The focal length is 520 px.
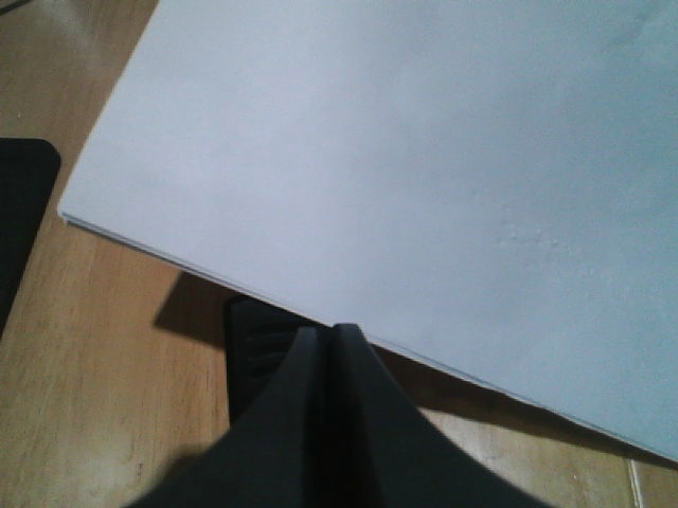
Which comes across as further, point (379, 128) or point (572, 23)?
point (572, 23)

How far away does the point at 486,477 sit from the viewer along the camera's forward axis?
64 millimetres

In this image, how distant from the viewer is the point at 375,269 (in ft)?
0.629

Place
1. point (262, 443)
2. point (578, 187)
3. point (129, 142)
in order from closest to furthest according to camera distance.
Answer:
point (262, 443)
point (129, 142)
point (578, 187)

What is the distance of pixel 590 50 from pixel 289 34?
134 mm

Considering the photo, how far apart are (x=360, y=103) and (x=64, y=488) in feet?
0.661

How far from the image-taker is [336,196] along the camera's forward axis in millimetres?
199

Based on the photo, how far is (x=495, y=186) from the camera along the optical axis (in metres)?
0.211

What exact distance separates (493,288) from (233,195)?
10.4cm

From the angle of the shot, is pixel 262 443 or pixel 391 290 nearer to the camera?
pixel 262 443

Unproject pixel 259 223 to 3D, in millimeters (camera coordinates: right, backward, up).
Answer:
(-23, -187, 3)

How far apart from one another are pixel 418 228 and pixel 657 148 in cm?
11.1

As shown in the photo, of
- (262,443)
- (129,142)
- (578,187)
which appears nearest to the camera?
(262,443)

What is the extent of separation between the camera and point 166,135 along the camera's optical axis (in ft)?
0.628

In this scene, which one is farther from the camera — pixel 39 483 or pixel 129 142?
pixel 39 483

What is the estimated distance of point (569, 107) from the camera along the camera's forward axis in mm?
224

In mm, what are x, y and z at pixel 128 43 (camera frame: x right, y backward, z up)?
(-129, -349, 125)

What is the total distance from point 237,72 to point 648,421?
0.685 feet

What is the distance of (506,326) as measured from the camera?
19.7cm

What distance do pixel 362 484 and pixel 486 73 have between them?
0.202 meters

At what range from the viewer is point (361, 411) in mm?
81

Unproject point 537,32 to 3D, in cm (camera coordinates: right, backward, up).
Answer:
(9.6, -23.7, 9.0)

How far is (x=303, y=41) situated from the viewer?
8.63 inches
